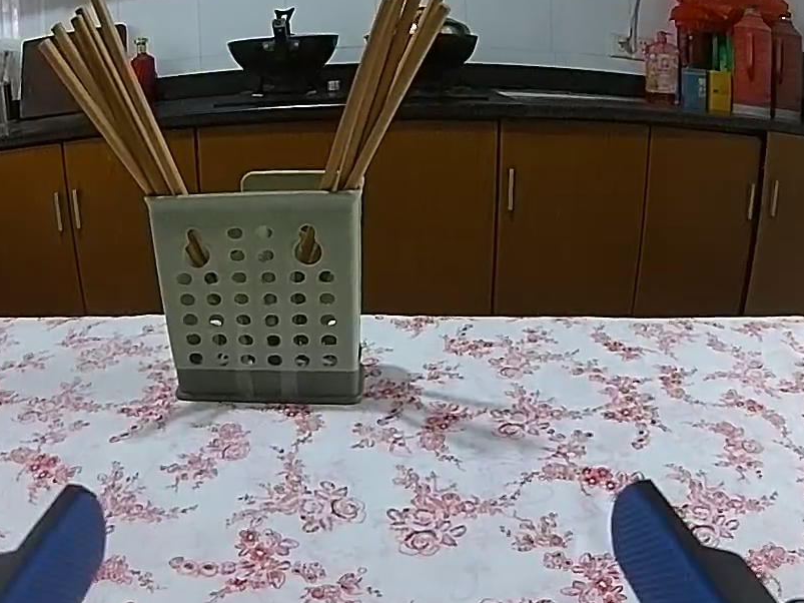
Sweeping your eyes across from the left edge, would the pale slotted utensil holder at (x=264, y=325) be seen before or after the midpoint?
Answer:
before
If the photo were rotated a quarter turn clockwise, would the pale slotted utensil holder at (x=264, y=325) end up nearer the top or bottom?
Answer:
top
